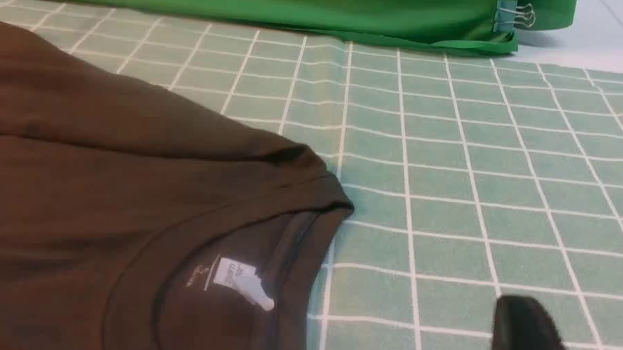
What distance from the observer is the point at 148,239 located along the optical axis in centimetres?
37.6

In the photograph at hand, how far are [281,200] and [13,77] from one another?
242 millimetres

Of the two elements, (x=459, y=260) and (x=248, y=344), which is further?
(x=459, y=260)

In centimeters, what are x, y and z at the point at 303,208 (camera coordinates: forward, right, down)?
(40.4, -0.5, 2.2)

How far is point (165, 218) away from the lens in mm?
392

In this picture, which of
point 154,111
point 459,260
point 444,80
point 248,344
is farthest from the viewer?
point 444,80

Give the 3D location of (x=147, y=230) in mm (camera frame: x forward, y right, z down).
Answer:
(383, -97, 33)

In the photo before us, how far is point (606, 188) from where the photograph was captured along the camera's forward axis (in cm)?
45.6

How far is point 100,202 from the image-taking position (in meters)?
0.402

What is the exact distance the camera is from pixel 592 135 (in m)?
0.524

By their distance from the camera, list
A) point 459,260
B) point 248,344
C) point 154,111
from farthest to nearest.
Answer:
point 154,111 > point 459,260 > point 248,344

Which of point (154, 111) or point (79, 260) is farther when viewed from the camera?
point (154, 111)

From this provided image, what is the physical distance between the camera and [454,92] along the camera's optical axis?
0.575 m

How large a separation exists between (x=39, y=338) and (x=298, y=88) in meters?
0.312

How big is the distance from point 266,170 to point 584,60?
421mm

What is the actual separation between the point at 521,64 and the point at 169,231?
427 millimetres

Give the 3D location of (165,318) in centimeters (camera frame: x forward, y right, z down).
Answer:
(32.8, -7.4, 7.3)

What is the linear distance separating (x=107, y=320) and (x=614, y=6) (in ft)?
2.588

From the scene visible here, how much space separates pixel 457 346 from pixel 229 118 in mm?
247

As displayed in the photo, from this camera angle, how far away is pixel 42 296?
1.106 feet

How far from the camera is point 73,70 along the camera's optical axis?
1.668ft

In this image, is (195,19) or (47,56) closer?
(47,56)

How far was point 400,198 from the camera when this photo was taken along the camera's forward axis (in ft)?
1.408
